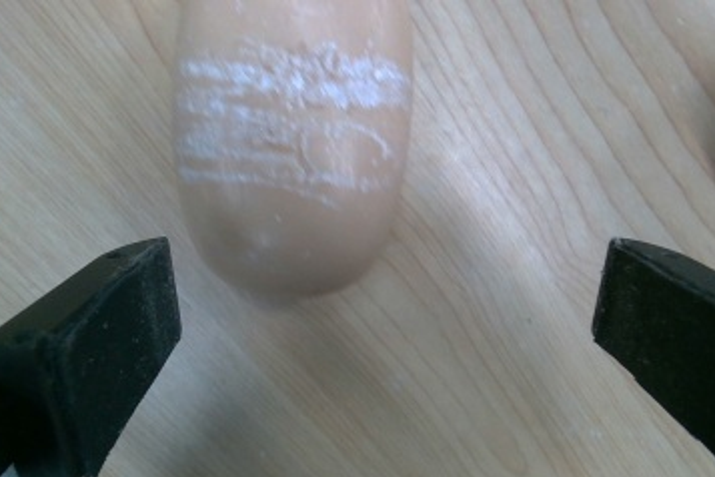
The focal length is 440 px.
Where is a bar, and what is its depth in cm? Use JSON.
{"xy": [291, 141], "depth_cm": 9.8}
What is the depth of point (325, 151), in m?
0.099
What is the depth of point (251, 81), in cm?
9.4
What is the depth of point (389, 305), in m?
0.137
